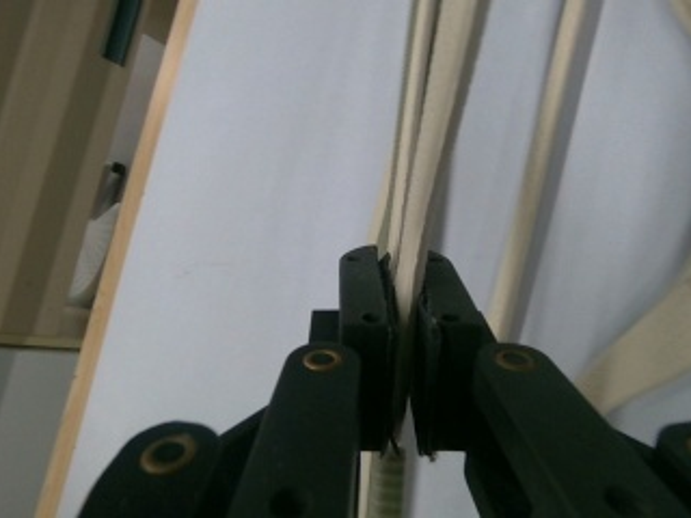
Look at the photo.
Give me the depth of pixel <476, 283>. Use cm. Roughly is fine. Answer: ~16cm
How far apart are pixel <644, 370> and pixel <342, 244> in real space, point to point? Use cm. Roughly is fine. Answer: ~12cm
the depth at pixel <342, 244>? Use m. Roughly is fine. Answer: ~0.21m
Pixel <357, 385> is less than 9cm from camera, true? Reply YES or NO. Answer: YES
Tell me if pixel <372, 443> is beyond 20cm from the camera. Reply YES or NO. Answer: NO
